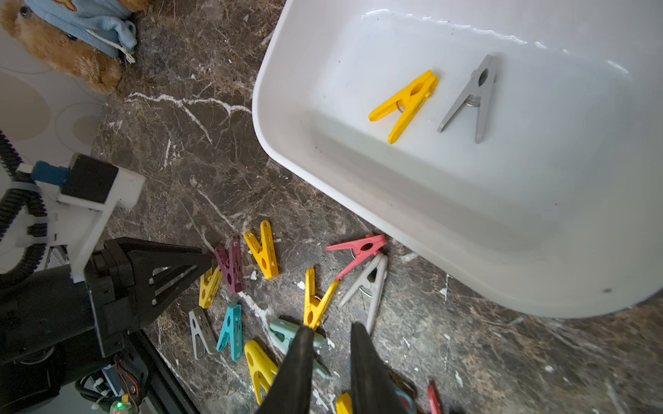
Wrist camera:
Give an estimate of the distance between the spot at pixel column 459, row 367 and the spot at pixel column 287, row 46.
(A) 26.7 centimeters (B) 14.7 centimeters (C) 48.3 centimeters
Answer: A
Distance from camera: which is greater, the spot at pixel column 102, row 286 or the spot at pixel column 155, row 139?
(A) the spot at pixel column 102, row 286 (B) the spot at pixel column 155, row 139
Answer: B
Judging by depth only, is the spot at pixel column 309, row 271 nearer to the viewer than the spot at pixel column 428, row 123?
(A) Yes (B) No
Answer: B
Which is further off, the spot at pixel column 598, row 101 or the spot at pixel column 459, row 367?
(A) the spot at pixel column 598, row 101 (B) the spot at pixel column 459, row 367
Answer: B
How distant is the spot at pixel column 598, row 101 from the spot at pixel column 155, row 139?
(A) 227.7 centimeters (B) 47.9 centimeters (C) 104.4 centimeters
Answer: B
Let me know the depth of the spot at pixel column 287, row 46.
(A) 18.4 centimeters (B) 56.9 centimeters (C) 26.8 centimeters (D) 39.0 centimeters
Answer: A
